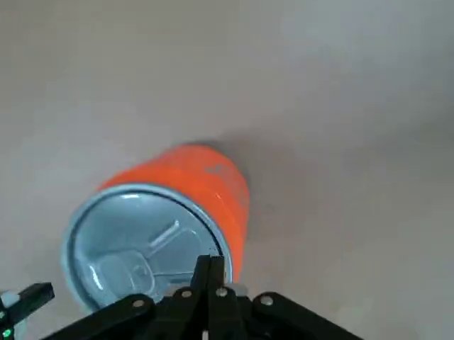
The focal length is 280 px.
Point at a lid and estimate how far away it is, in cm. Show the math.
Location: (136, 240)
Edge pixels: (63, 264), (213, 223)
Size in the image = √((213 - 63)² + (264 - 223)²) = 156 px
Real size ≈ 14.0 cm
Distance = focal length · real size / size in the image = 280 · 14.0 / 156 = 25.1 cm
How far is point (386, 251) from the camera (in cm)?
44.1
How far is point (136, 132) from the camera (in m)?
0.439
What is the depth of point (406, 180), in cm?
41.5
